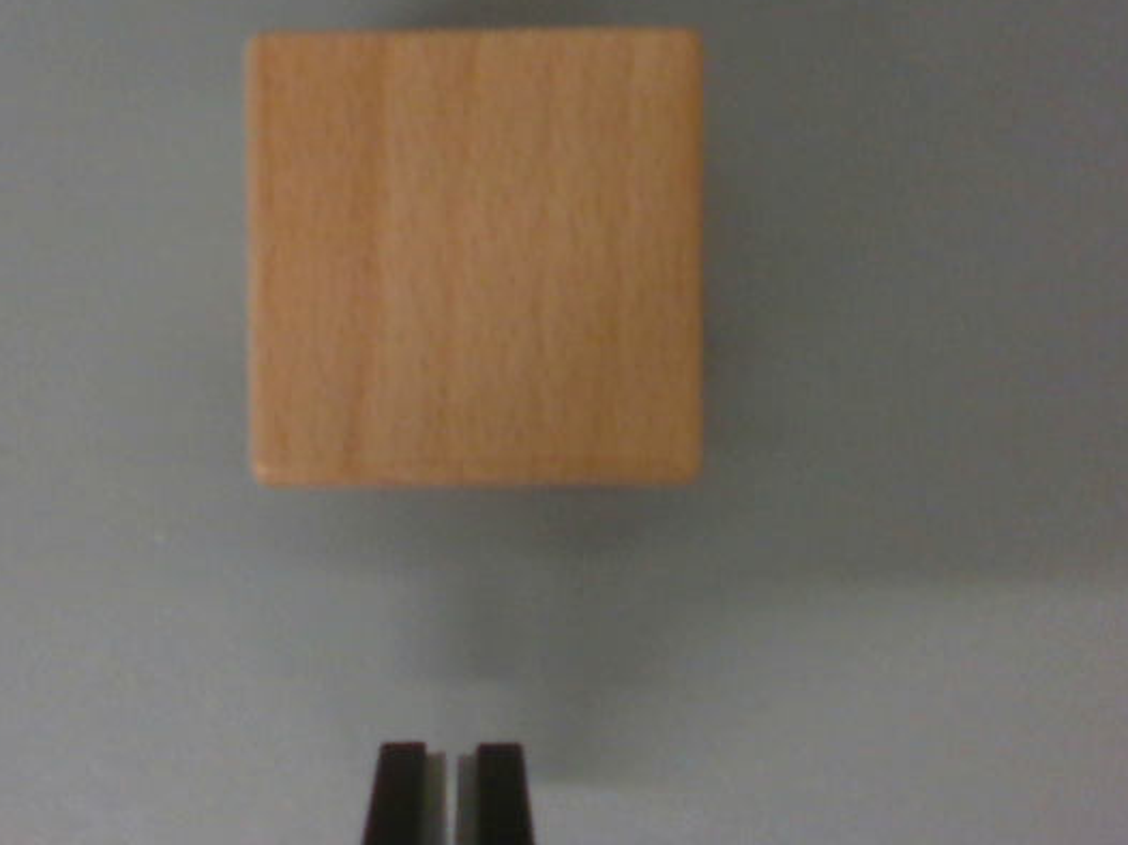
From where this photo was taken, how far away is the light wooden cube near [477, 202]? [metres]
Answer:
0.126 metres
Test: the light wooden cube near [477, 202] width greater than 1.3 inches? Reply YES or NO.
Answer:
YES
